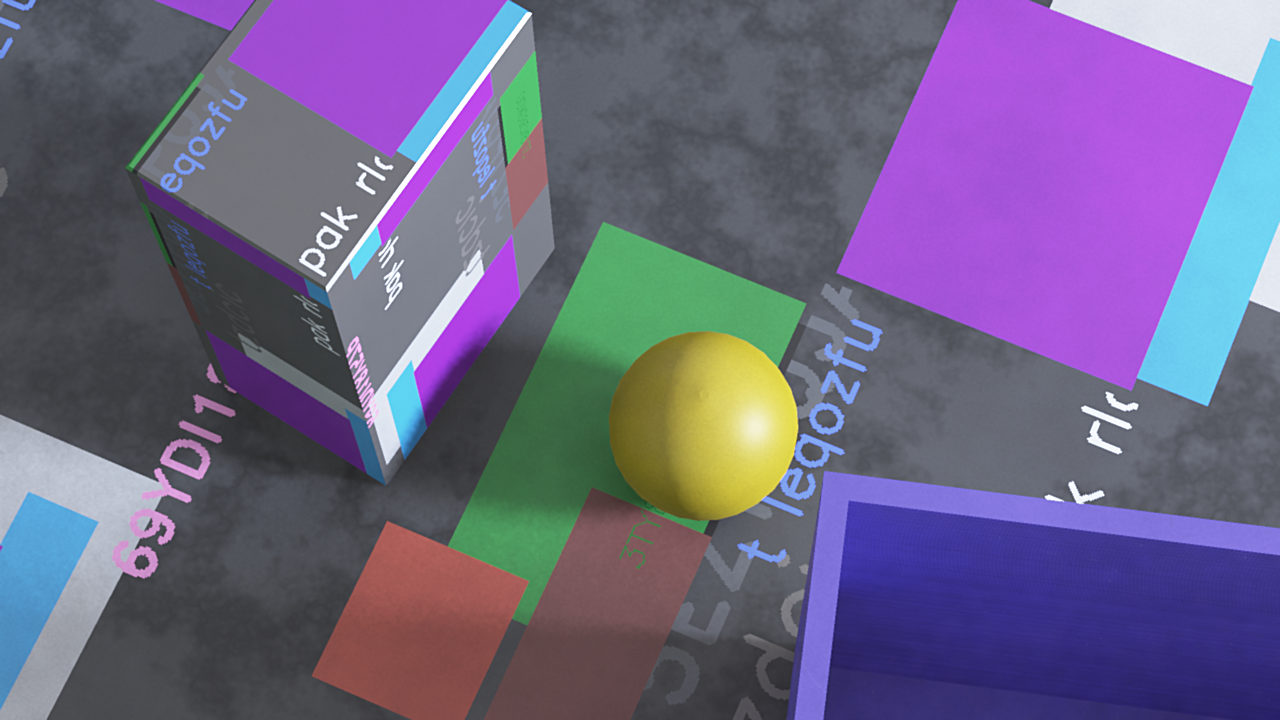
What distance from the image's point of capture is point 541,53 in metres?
0.936

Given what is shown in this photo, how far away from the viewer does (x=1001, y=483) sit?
34.82 inches

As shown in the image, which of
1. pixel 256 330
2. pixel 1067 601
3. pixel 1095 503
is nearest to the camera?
pixel 1067 601

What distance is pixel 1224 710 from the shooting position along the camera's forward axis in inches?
33.33

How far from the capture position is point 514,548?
0.879 m

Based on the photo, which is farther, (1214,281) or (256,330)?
(1214,281)

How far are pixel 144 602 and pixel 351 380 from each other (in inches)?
4.94

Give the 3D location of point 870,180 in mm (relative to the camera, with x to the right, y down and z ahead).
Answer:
(74, -57, 920)

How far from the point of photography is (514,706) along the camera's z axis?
0.862 m

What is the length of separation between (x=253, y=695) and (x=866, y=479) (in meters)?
0.243

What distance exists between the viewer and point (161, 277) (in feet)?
2.987

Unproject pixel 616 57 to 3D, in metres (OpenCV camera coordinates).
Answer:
(-0.008, -0.099, 0.936)

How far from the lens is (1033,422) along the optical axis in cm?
89.1

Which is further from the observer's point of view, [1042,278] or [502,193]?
[1042,278]

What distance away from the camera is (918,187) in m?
0.919

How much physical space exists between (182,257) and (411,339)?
0.072 meters

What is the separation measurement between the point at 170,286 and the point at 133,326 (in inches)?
0.68
